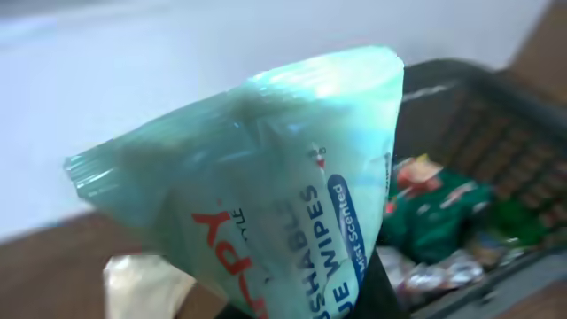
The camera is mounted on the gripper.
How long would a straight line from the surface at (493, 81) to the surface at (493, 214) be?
0.194 metres
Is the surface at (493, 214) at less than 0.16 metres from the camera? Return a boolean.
false
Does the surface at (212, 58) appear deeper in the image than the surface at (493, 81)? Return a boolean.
true
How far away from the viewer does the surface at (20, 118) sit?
0.425 metres
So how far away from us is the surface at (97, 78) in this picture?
0.436 metres
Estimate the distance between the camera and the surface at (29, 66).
0.389 metres
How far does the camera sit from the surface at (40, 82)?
0.407 metres
